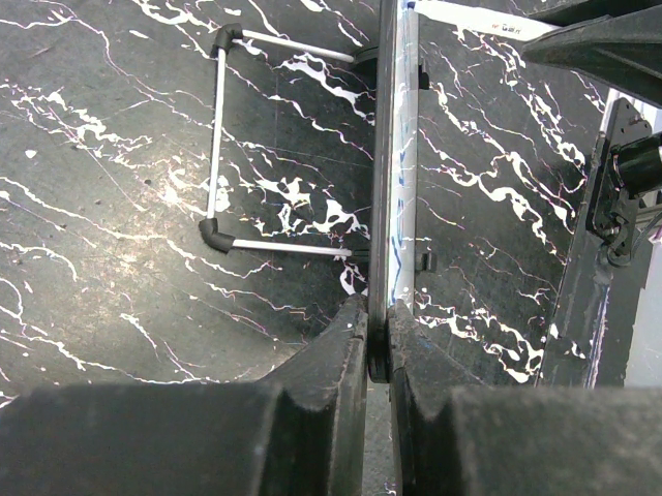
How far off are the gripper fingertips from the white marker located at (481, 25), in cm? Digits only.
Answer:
15.0
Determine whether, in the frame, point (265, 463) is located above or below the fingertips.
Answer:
below
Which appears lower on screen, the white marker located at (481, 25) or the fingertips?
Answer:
the fingertips
